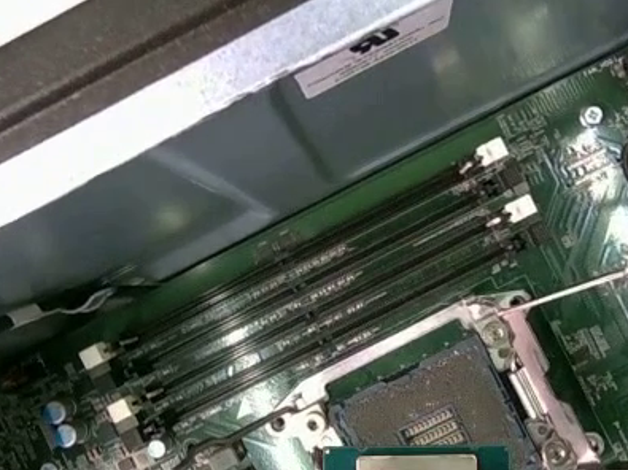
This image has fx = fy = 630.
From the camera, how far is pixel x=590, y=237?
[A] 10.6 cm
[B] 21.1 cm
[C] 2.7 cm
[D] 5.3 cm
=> [B]
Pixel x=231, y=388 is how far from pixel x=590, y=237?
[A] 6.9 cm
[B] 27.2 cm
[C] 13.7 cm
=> [C]
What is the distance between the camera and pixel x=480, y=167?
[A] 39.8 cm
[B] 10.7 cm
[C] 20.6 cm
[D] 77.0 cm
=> [C]
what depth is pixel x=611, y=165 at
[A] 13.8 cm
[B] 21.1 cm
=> [B]
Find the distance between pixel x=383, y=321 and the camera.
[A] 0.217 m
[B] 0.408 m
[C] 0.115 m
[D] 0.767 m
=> [A]
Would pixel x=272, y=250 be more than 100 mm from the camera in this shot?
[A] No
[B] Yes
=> [B]
